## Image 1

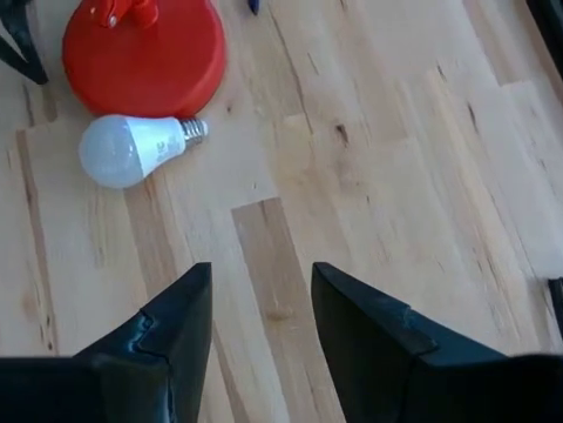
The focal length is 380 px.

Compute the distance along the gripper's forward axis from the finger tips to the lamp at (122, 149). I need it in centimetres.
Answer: Estimated 19.1 centimetres.
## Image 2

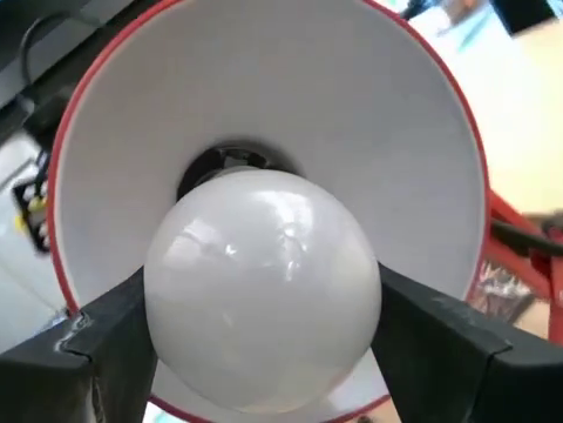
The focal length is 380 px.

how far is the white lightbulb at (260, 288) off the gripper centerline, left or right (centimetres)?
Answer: Approximately 0.4 centimetres to the left.
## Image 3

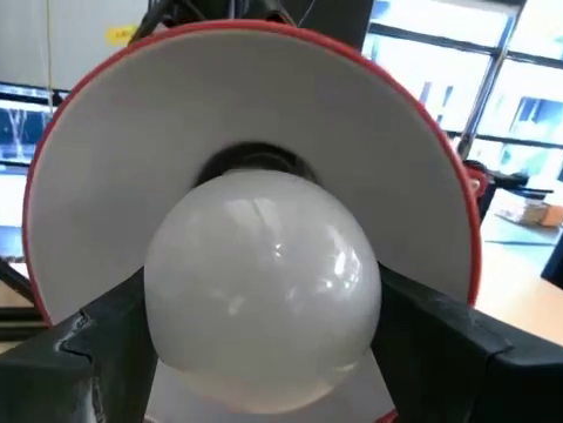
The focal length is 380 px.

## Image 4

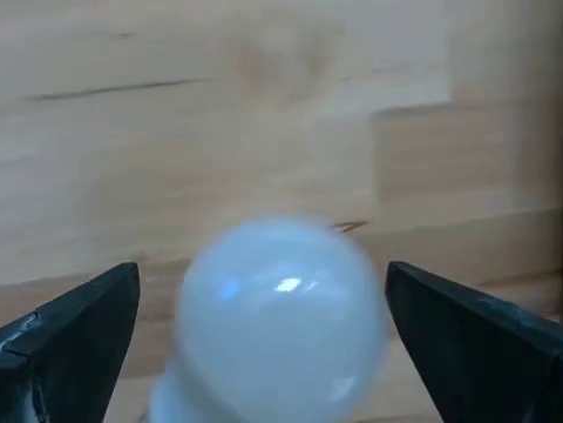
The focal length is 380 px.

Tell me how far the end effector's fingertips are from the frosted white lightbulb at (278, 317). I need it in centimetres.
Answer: I estimate 2.9 centimetres.
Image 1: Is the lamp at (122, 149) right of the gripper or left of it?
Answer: left
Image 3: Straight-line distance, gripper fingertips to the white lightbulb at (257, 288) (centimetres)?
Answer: Around 3.1 centimetres, I'd say.
